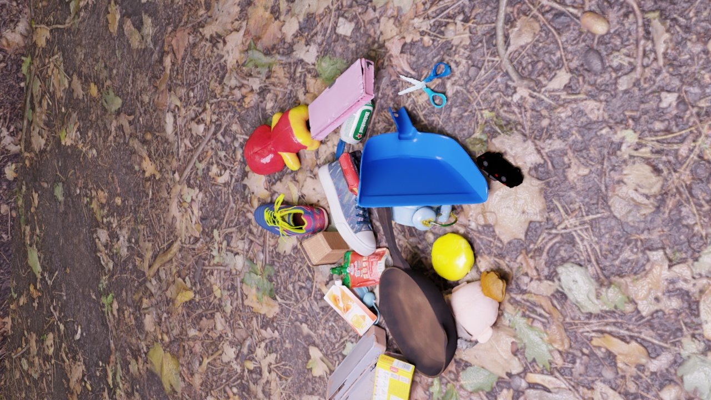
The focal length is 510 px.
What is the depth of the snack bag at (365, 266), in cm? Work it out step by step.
Edges: (330, 271), (392, 264)
Real size ≈ 13.8 cm
Size in the image = √((392 - 330)² + (271 - 264)²) = 62 px
Distance = focal length × real size / size in the image = 510 × 13.8 / 62 = 113.5 cm
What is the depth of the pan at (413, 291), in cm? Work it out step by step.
Edges: (376, 209), (456, 349)
Real size ≈ 31.7 cm
Size in the image = √((456 - 376)² + (349 - 209)²) = 161 px
Distance = focal length × real size / size in the image = 510 × 31.7 / 161 = 100.4 cm
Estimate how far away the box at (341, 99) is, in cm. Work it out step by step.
Edges: (310, 129), (374, 70)
Real size ≈ 18.7 cm
Size in the image = √((374 - 310)² + (129 - 70)²) = 87 px
Distance = focal length × real size / size in the image = 510 × 18.7 / 87 = 109.6 cm
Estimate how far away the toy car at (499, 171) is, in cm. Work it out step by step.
Edges: (482, 154), (519, 184)
Real size ≈ 8.9 cm
Size in the image = √((519 - 482)² + (184 - 154)²) = 48 px
Distance = focal length × real size / size in the image = 510 × 8.9 / 48 = 94.6 cm
